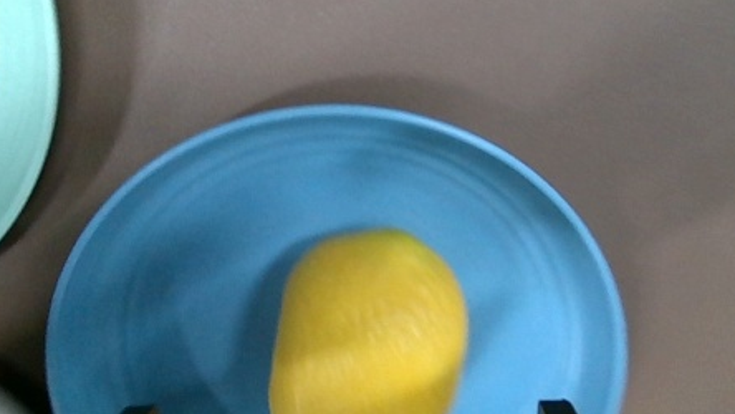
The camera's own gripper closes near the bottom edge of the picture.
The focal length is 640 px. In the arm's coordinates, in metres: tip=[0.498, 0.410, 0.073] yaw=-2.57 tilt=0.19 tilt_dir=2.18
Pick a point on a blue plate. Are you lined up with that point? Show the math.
Blue plate: pixel (538, 259)
Spot straight below the gripper: (354, 362)
Error right in the image ≈ 0.062 m
Error up in the image ≈ 0.011 m
Image right, in the arm's axes = (cos(yaw), sin(yaw)) = (cos(-2.57), sin(-2.57)) = (-0.841, -0.541)
Image up, in the arm's axes = (-sin(yaw), cos(yaw)) = (0.541, -0.841)
Move = error right · image right + error up · image up = 0.062 · (-0.841, -0.541) + 0.011 · (0.541, -0.841) = (-0.046, -0.043) m
Goal = tip + move = (0.498, 0.410) + (-0.046, -0.043) = (0.452, 0.367) m
Distance to move = √((-0.046)² + (-0.043)²) = 0.063 m
Lined up (within 0.02 m)? 0.063 ≥ 0.02, so no
